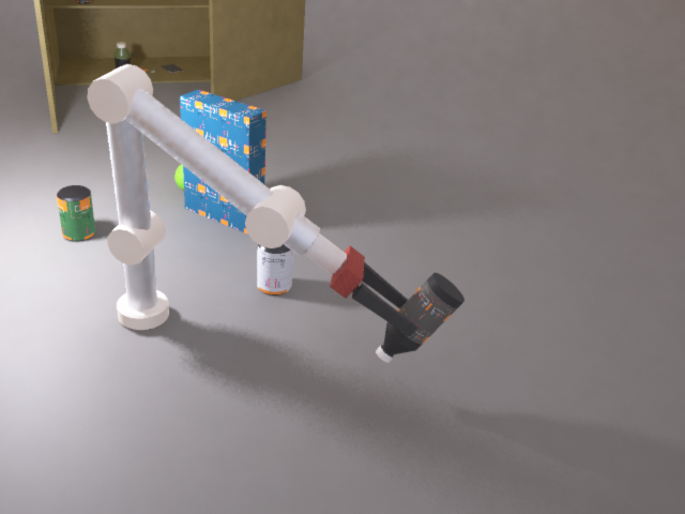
Query: What distance is the can near <274, 270> from the camera at? (in feet)
Result: ~4.9 feet
Query: Work out how far the bottle near <422, 315> is from the camera's viewpoint. (in feet)
Result: ~4.0 feet
Query: Tell me how far into the scene pixel <223, 207> sits, measured from the camera. (in feet)
Result: ~5.8 feet
Query: quick check: pixel <643, 312> or pixel <158, 236> closer to cam?
Result: pixel <158, 236>
